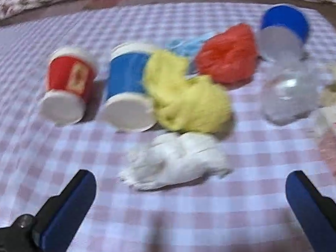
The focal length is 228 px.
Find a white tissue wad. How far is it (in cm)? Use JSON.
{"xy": [174, 166], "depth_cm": 17.5}
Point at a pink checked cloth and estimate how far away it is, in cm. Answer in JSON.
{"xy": [195, 244], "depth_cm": 15.3}
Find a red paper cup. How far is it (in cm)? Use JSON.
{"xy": [66, 89], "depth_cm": 22.7}
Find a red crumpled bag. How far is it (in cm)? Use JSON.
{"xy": [226, 58], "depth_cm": 26.2}
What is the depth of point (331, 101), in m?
0.23
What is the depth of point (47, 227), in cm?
6.2
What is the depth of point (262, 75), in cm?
30.0
